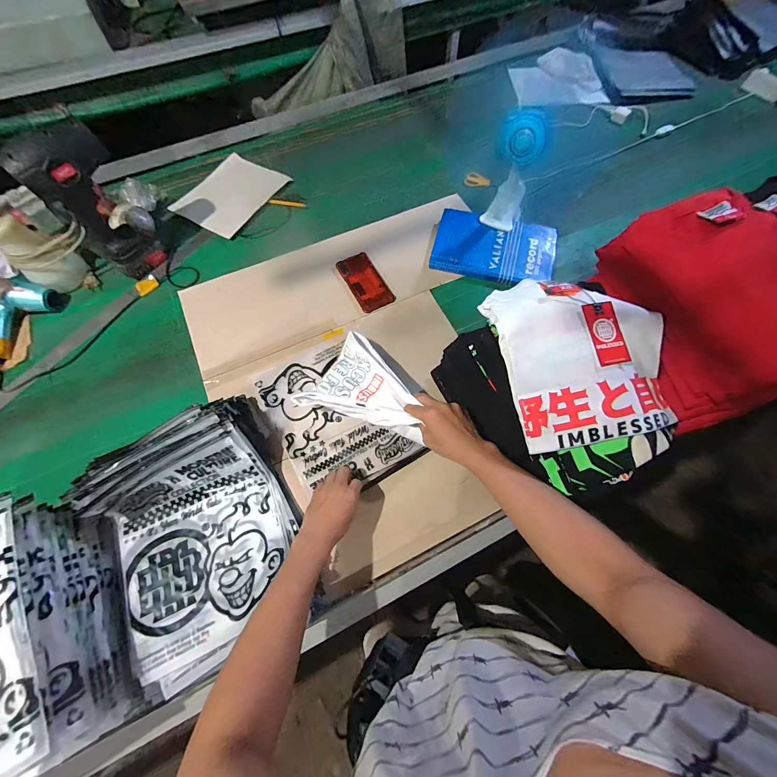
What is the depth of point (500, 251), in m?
0.778
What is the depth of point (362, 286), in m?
0.772
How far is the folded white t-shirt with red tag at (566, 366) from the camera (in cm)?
46.8
